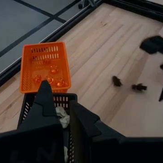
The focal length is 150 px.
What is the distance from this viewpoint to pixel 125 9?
616mm

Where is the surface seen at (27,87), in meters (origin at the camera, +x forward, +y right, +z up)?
(0.342, -0.133, -0.014)

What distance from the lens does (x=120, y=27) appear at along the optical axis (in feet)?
1.80

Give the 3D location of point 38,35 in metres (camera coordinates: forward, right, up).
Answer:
(1.823, -0.549, 0.588)

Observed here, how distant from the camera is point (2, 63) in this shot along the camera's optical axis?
151.0 centimetres

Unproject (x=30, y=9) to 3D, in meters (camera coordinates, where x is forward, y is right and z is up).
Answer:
(2.177, -0.794, 1.117)

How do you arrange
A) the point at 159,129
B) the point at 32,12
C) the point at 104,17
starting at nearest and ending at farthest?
the point at 159,129 → the point at 104,17 → the point at 32,12

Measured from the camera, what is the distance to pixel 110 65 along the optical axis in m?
0.44

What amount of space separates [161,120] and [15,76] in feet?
1.25

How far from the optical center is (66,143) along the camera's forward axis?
0.30 metres

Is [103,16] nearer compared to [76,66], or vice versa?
[76,66]

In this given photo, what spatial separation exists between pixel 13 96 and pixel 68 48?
0.23 metres

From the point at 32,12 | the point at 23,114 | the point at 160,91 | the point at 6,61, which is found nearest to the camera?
the point at 23,114

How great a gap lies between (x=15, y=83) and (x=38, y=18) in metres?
1.95

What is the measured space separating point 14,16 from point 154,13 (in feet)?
6.77

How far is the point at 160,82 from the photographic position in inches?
16.35

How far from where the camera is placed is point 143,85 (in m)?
0.41

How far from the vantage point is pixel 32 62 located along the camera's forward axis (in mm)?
416

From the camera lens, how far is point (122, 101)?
1.229 ft

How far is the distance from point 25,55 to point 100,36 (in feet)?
0.87

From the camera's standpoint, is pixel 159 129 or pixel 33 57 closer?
pixel 159 129

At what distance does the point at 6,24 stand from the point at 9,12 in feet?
0.95

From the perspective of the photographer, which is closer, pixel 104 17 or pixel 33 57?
pixel 33 57
